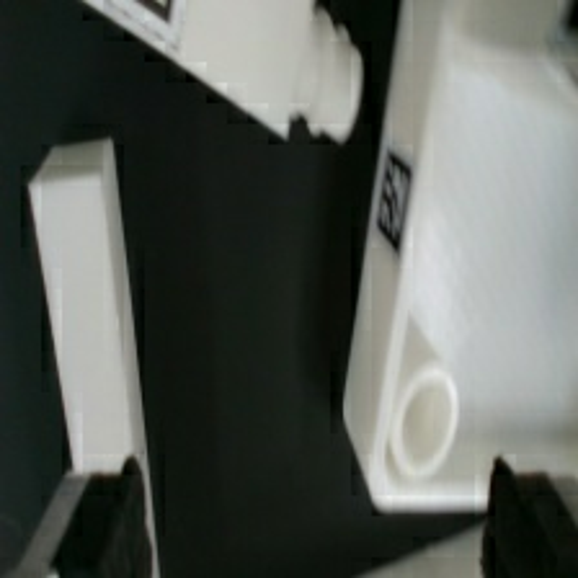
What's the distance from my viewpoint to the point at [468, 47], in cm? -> 18 cm
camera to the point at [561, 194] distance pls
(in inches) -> 8 in
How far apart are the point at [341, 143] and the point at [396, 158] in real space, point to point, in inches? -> 1 in
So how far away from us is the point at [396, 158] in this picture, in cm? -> 17 cm
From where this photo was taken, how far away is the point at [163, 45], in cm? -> 12 cm
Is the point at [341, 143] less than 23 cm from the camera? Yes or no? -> yes
